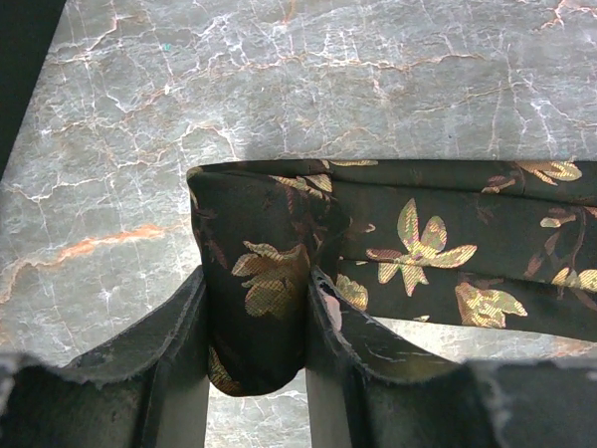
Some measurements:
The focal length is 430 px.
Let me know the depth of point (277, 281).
Measured from the camera, point (277, 281) is 11.2 cm away.
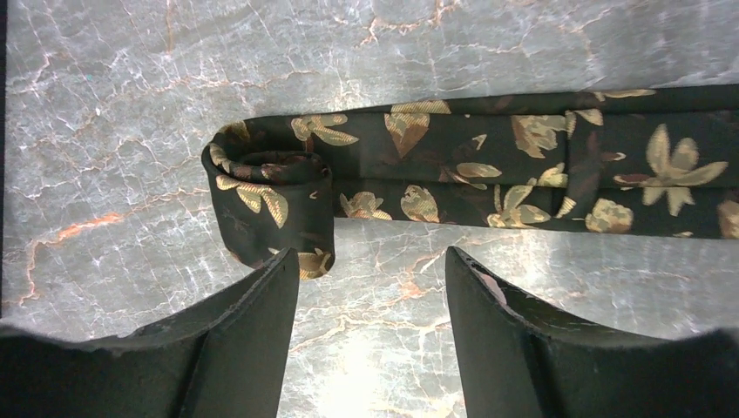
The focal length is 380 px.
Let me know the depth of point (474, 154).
Measured from the camera, point (474, 154) is 17.2 cm away.
